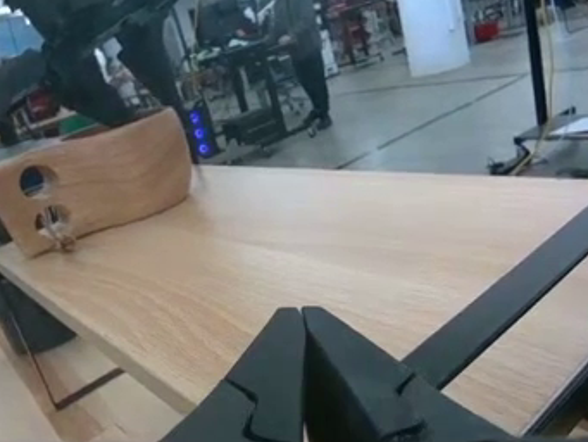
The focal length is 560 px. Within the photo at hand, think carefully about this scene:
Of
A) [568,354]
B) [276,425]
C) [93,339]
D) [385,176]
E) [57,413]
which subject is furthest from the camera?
[57,413]

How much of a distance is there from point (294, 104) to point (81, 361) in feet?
13.93

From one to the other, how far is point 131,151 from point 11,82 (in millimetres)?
93

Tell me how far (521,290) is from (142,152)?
0.938 feet

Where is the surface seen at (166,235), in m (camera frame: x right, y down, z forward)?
(-0.078, 0.009, 0.336)

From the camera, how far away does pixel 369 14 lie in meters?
4.90

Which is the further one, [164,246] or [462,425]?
[164,246]

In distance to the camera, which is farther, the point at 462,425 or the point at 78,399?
the point at 78,399

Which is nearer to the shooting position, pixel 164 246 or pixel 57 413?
pixel 164 246

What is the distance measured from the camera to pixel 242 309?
0.730 ft

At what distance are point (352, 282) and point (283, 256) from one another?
5.0 cm

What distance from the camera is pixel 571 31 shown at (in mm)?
4760

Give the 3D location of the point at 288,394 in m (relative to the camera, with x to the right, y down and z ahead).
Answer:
(-0.001, 0.022, 0.069)

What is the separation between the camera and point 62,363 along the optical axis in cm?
53.5

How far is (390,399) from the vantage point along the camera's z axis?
0.226ft

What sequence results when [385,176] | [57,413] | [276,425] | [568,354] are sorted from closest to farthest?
[276,425], [568,354], [385,176], [57,413]

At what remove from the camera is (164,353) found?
0.20 m

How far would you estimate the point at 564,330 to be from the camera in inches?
6.50

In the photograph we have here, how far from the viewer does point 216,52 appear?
14.618 feet

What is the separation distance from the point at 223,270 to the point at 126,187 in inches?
5.48

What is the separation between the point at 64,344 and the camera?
57.6cm

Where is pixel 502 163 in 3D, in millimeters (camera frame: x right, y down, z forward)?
(1119, -311, 3138)

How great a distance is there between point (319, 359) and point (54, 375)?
509 mm
